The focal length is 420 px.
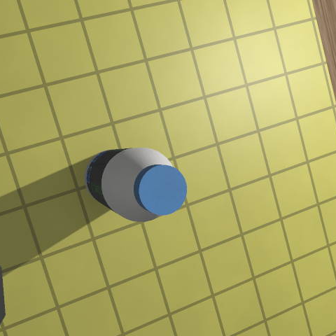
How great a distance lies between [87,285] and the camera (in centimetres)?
39.1

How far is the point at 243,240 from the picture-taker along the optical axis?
0.443 m

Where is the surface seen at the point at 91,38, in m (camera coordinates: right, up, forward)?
(-0.071, 0.121, 0.386)

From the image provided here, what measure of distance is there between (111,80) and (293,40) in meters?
0.206

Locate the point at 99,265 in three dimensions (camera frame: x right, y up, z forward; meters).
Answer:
(-0.065, -0.093, 0.394)

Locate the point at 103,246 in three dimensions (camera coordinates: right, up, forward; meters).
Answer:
(-0.061, -0.075, 0.395)

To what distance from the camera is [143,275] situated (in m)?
0.408

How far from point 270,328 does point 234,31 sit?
31.8 cm

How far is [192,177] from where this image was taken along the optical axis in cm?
42.3

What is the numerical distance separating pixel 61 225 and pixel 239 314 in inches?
8.28

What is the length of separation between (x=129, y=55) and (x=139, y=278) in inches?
8.48

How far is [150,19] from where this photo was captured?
1.325 feet

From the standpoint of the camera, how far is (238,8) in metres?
0.434

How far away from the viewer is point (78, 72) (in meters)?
0.383

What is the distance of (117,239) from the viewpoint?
1.309 feet

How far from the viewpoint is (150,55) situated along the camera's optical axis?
405mm
